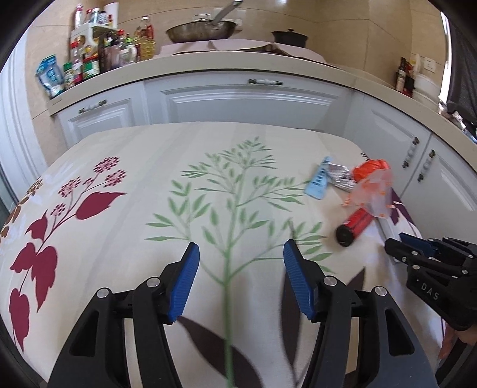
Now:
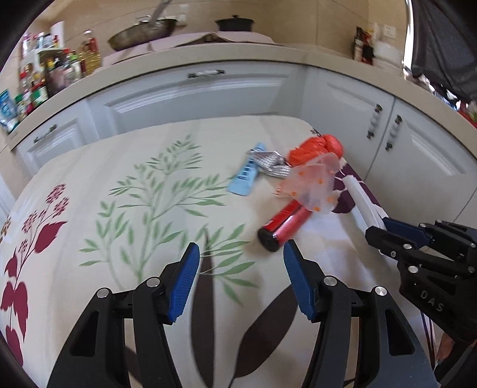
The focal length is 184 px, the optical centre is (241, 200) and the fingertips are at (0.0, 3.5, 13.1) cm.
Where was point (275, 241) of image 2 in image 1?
[352, 237]
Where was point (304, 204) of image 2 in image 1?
[369, 212]
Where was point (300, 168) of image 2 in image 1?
[364, 183]
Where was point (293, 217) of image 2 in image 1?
[363, 220]
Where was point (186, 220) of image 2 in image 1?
[271, 211]
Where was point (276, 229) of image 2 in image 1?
[354, 227]
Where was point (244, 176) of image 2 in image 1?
[318, 182]
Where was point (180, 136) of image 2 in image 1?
[248, 136]
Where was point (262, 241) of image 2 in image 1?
[338, 237]
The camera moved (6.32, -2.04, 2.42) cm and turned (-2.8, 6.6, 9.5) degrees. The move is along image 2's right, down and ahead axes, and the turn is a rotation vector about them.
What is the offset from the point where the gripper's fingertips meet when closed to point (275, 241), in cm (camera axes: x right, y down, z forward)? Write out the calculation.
In image 1: (352, 237)
Lens distortion: too large to triangulate
Estimated depth ≈ 13.4 cm
Right of the camera ≈ 2.6 cm
Down from the camera ≈ 3.1 cm
Offset = (right, down, depth) − fingertips = (2.6, 3.1, 13.4) − (0.0, 3.5, 13.1) = (2.6, -0.4, 0.3) cm
Between the fingers? maybe
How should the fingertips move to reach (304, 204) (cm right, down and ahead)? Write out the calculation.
In image 1: (369, 212)
Lens distortion: too large to triangulate
Estimated depth ≈ 14.7 cm
Right of the camera ≈ 5.3 cm
Down from the camera ≈ 0.4 cm
Offset = (right, down, depth) − fingertips = (5.3, 0.4, 14.7) − (0.0, 3.5, 13.1) = (5.3, -3.1, 1.6) cm
Between the fingers? no
